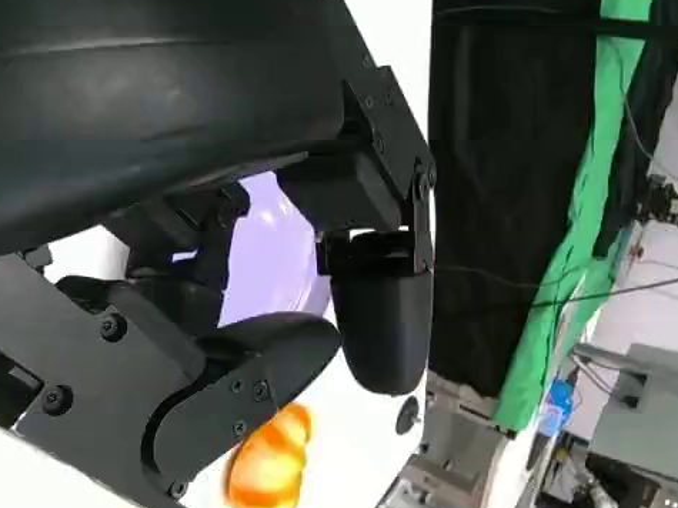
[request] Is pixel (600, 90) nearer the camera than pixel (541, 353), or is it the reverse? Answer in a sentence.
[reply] Looking at pixel (600, 90) and pixel (541, 353), the camera sits closer to pixel (600, 90).
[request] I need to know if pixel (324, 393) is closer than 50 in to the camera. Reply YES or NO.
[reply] YES
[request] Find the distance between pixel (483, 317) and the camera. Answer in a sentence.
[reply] The z-distance from the camera to pixel (483, 317) is 39.2 in.
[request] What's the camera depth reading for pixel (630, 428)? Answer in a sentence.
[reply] Seen from the camera, pixel (630, 428) lies at a depth of 48.8 in.
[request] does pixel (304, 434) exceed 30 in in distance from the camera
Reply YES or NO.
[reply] NO
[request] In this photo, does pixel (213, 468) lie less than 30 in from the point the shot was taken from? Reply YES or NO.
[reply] YES
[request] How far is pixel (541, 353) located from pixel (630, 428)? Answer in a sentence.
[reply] The segment joining pixel (541, 353) and pixel (630, 428) has a length of 18.8 in.
